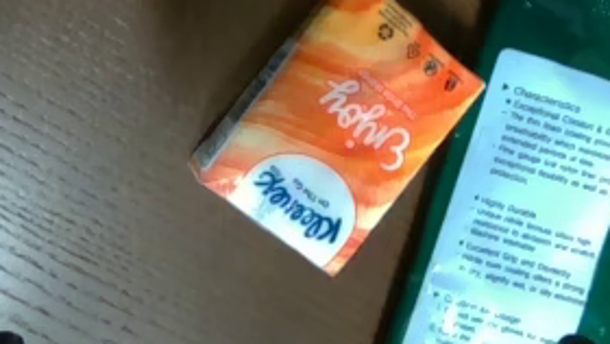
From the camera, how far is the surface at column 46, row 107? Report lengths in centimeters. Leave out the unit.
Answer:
21
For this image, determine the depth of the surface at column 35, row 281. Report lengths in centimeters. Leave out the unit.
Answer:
22
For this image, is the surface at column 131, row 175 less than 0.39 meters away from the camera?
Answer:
Yes
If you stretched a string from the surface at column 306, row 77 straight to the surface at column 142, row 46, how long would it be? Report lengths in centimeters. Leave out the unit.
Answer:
5
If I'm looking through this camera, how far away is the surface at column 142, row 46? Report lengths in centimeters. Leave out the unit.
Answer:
21
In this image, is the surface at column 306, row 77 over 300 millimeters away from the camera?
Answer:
No
